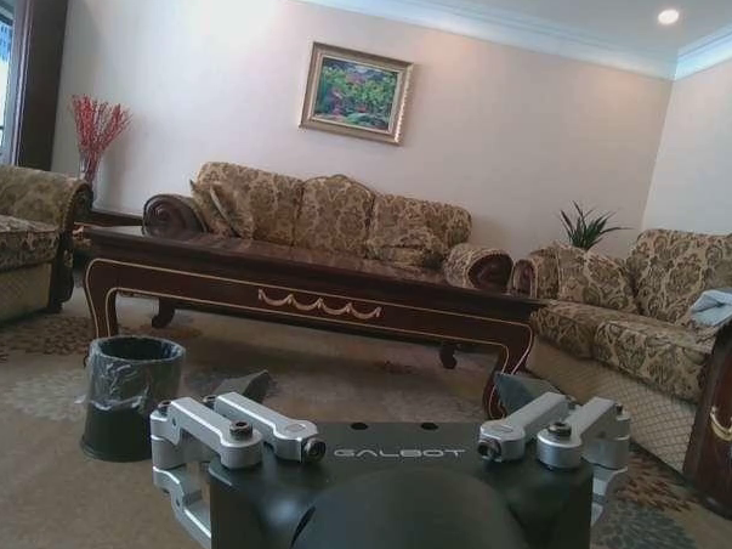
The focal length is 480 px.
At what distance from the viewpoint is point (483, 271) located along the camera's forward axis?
9.866 feet

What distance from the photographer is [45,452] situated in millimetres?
1148

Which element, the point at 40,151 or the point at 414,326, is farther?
the point at 40,151

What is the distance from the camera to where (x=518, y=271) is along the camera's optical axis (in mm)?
2941

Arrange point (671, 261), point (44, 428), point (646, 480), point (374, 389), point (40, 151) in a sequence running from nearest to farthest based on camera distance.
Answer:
point (44, 428) < point (646, 480) < point (374, 389) < point (671, 261) < point (40, 151)

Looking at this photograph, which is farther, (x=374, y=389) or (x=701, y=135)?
(x=701, y=135)

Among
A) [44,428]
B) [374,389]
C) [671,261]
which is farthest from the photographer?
[671,261]

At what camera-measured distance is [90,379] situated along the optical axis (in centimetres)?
116.8

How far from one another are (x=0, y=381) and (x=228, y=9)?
3.13m

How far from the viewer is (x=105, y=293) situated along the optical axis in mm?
1676

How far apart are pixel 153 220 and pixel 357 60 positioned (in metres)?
2.05

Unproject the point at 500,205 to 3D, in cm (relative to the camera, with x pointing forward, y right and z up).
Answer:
(392.9, 110.9, 56.6)

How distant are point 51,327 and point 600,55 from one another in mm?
4293

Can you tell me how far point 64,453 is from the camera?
45.57 inches

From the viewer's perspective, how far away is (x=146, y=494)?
1051mm

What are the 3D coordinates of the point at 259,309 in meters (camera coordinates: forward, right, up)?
(1.735, -0.390, -0.126)

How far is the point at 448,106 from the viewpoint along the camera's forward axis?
3.80 m

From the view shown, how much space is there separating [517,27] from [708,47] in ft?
4.75

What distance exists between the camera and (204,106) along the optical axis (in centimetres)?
360.5

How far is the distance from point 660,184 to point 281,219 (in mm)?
3130

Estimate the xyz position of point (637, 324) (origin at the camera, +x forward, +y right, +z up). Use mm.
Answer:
(2008, 1146, -212)

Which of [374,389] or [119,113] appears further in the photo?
[119,113]

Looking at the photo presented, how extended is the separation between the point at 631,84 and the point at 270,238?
3.23 metres
